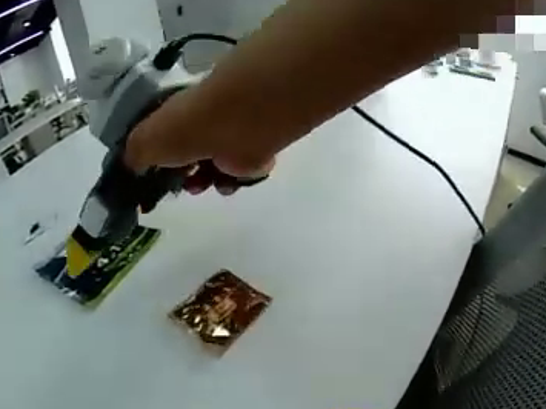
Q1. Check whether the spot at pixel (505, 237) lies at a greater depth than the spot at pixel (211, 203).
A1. No.

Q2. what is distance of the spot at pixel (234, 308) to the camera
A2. 23.7 cm.

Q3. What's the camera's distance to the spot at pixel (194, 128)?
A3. 17.8 cm.

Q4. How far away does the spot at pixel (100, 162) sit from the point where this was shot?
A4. 59.0 cm.

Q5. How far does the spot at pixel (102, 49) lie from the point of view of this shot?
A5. 19.0 cm.

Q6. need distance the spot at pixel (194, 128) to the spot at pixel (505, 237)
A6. 25.2 cm.

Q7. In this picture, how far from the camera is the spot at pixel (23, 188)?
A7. 63.1 cm.

